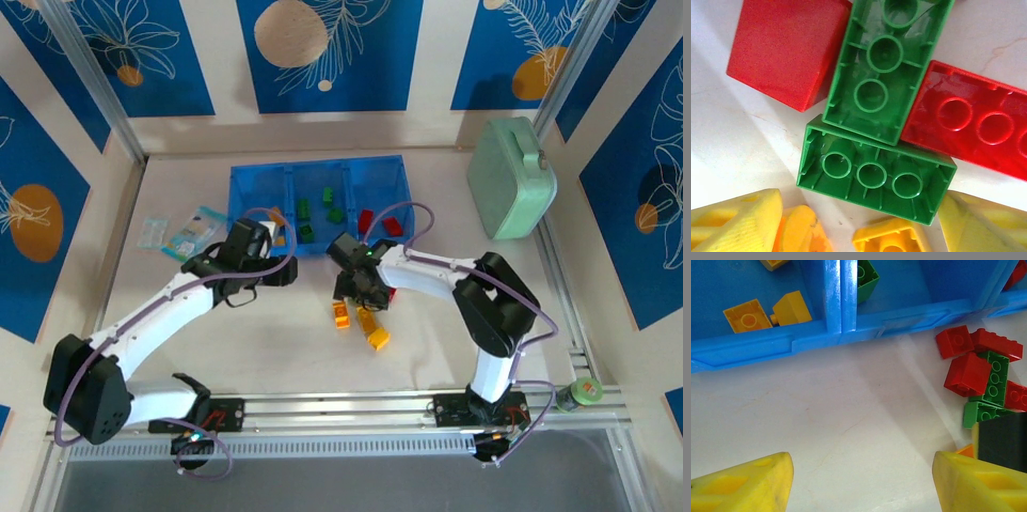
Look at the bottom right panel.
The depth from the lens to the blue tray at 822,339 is 174mm.
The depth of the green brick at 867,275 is 212mm.
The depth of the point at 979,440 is 186mm.
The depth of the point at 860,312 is 238mm.
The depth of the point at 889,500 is 216mm.
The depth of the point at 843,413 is 219mm.
